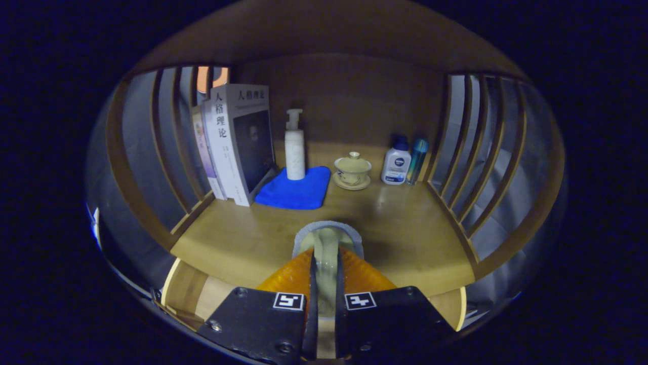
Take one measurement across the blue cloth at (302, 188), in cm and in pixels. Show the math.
True size ≈ 13.5 cm
Edges: (262, 188), (326, 188)
Apparent size = 326 - 262 = 64 px
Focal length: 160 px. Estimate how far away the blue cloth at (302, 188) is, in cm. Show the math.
Depth = focal length · true size / apparent size = 160 · 13.5 / 64 = 33.8 cm
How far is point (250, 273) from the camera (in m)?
0.174
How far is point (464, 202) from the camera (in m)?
0.228
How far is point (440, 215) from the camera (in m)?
0.287
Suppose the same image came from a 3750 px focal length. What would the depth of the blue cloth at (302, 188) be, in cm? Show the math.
Depth = focal length · true size / apparent size = 3750 · 13.5 / 64 = 791.0 cm
